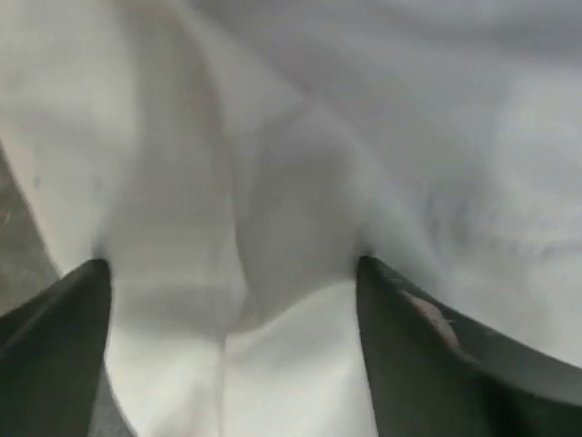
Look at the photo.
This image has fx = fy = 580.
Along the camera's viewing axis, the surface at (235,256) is 14.1 centimeters out.
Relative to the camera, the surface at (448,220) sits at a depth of 13.6 centimeters.
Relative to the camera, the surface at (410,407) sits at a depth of 10.4 centimeters.
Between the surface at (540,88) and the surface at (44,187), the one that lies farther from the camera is the surface at (44,187).
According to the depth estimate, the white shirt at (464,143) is 12.9 centimeters from the camera.
